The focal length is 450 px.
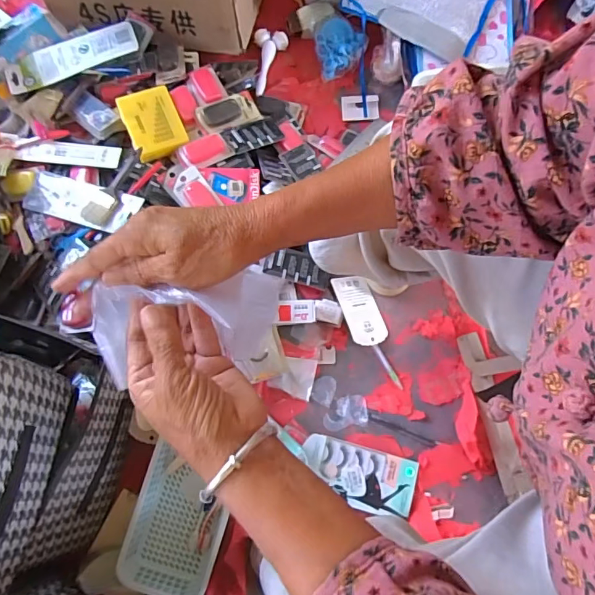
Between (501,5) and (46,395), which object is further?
(501,5)

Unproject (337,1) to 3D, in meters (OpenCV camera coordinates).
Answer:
(0.079, -0.585, 0.896)

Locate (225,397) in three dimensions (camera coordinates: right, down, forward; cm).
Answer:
(-4.5, 6.3, 28.6)

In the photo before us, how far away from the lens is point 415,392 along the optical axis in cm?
74.6

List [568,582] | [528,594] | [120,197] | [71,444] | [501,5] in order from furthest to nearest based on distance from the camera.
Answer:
[501,5] → [120,197] → [71,444] → [528,594] → [568,582]

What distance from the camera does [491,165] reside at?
0.28 metres

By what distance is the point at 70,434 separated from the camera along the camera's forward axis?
0.64 metres

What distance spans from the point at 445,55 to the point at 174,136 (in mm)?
520

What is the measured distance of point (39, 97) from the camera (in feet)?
2.57

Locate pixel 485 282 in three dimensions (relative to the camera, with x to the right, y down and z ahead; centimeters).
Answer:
(16.7, -1.3, 40.4)

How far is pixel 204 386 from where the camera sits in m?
0.28

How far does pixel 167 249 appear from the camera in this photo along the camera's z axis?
284 millimetres

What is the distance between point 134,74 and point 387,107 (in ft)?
1.55

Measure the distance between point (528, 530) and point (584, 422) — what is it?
0.490 ft

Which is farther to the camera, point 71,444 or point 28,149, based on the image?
point 28,149

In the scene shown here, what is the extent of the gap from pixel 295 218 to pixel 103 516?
634 mm

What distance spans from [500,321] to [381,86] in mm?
646

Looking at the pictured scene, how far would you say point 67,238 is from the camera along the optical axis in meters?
0.74

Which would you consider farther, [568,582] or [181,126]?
[181,126]

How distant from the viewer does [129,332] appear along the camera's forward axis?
1.007 feet

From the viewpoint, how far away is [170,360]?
27.5cm

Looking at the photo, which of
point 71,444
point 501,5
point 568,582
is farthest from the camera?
point 501,5

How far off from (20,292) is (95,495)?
352 mm
